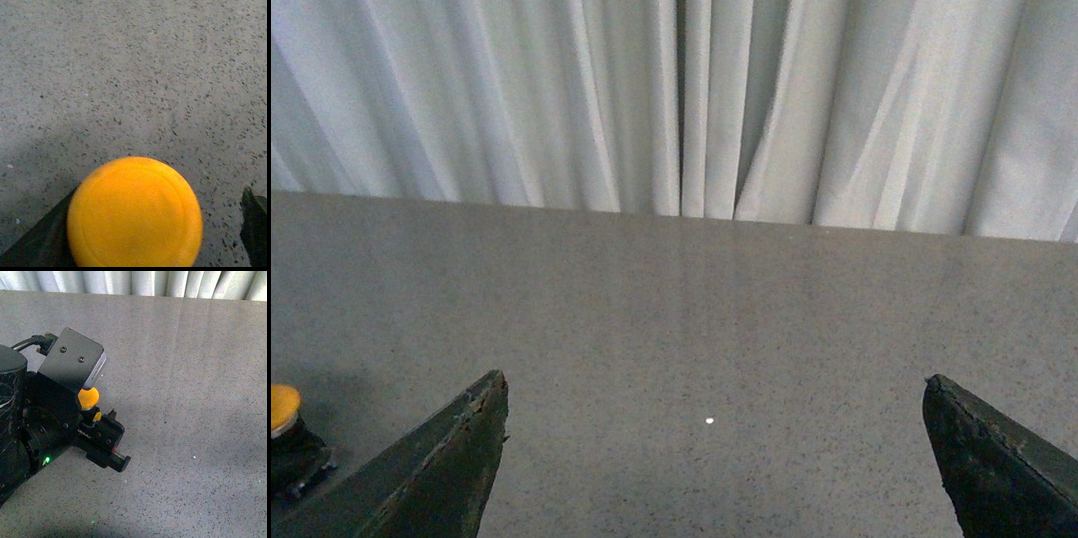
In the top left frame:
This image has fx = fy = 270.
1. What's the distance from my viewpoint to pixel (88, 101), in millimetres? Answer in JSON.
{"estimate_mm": 189}
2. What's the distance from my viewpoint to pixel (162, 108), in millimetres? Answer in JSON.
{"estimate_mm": 173}
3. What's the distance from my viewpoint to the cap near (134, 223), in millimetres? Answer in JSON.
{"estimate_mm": 73}
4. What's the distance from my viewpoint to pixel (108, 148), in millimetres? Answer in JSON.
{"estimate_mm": 164}
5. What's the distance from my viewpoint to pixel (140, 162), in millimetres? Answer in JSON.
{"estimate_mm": 84}
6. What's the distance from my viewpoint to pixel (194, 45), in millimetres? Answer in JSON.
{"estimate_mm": 200}
